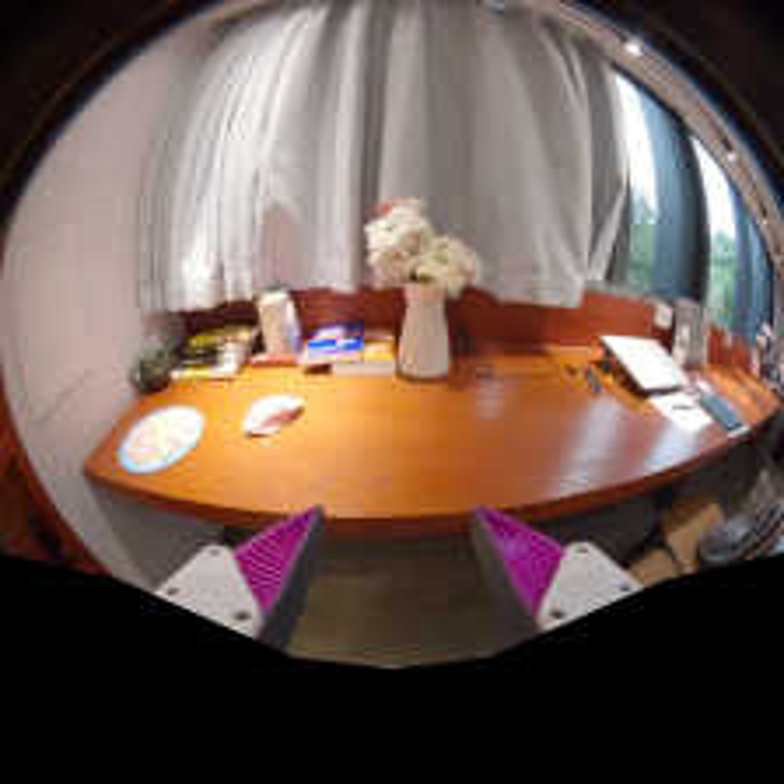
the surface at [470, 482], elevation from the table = 0.0cm.
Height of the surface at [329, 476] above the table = 0.0cm.
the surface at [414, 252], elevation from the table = 28.2cm.
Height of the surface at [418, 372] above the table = 1.8cm.
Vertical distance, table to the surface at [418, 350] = 6.6cm.
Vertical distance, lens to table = 32.8cm.
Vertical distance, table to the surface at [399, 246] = 29.4cm.
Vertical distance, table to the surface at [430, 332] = 10.6cm.
